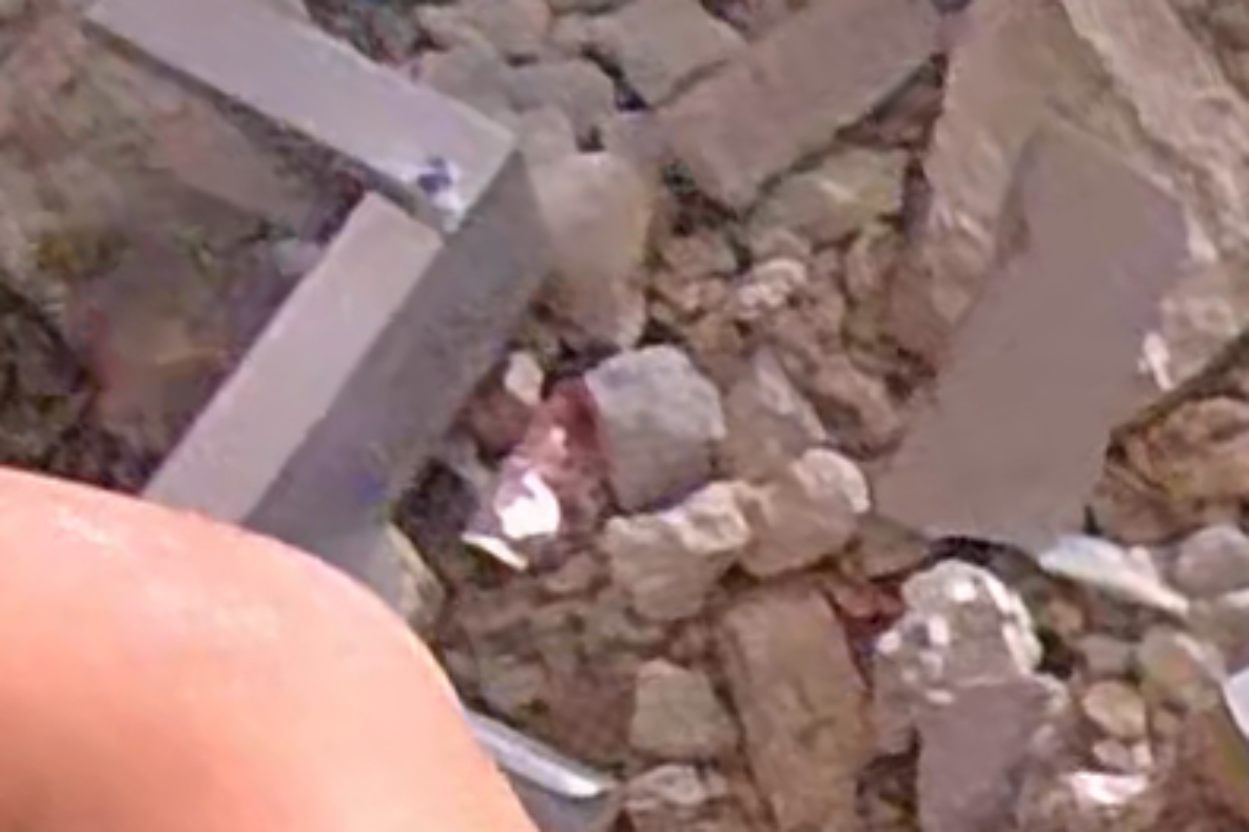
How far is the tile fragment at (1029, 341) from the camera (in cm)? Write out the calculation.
Edges: (1118, 152), (932, 546)
True span ≈ 13.9 cm
Apparent span = √((1118 - 932)² + (546 - 152)²) = 436 px
Focal length ≈ 2220 px
Depth = focal length × true span / apparent span = 2220 × 13.9 / 436 = 70.8 cm
